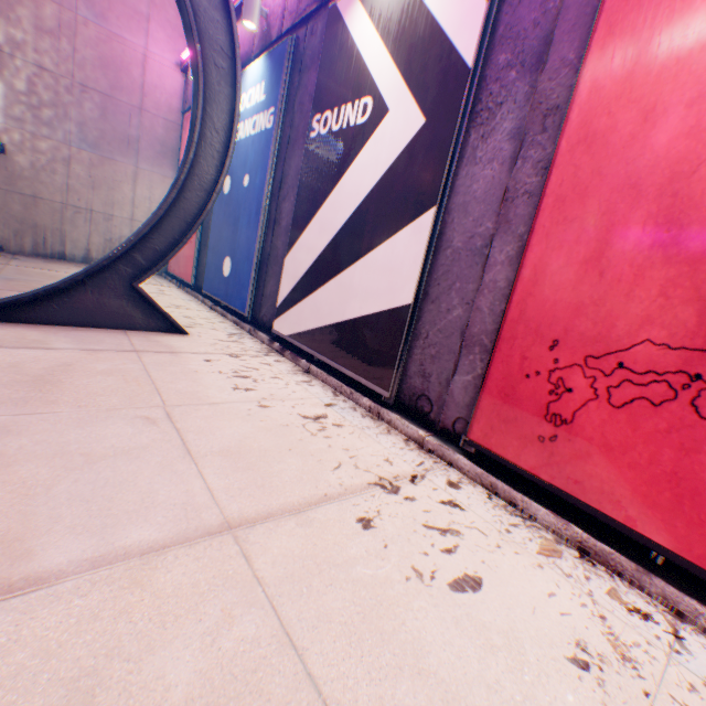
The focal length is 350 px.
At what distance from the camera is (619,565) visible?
2.05m

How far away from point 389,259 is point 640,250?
2.03 metres

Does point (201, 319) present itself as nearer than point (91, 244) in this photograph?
Yes

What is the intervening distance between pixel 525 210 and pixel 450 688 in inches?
112

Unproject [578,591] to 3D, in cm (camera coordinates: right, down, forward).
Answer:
(119, 126, 187)

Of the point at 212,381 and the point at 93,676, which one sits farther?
the point at 212,381

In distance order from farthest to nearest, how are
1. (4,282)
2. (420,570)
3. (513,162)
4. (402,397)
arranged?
(4,282) → (402,397) → (513,162) → (420,570)

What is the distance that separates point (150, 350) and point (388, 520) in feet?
11.3

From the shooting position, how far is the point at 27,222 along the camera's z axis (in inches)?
362

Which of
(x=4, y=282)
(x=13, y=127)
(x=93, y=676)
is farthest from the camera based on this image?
(x=13, y=127)

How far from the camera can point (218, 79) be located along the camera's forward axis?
14.8ft

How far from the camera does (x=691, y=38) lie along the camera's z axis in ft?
6.21

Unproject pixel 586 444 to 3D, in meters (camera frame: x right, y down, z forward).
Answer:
(1.46, 0.57, 2.20)

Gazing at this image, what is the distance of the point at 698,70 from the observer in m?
1.87

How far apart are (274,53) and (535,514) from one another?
7.28 meters

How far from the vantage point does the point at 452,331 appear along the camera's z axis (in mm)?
3145

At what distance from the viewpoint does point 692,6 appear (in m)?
1.89

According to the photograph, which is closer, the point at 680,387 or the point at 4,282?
the point at 680,387

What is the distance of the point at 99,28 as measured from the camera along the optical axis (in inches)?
352

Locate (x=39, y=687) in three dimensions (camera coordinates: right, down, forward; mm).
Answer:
(-912, 973, 1025)

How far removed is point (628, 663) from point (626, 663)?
1 cm

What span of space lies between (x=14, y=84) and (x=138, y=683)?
1274 cm

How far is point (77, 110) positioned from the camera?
30.0ft
